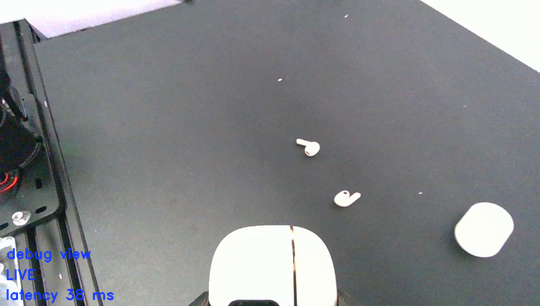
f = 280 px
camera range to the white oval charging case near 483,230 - 28.5 cm
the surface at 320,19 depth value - 52.2 cm
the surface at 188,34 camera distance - 48.1 cm
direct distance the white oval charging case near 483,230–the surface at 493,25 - 42.9 cm
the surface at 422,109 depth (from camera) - 40.3 cm
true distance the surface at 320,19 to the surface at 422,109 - 25.7 cm
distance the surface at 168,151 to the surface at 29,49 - 32.4 cm
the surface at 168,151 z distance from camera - 34.6 cm
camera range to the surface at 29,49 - 44.2 cm
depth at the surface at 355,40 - 48.9 cm
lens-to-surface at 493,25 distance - 50.3 cm
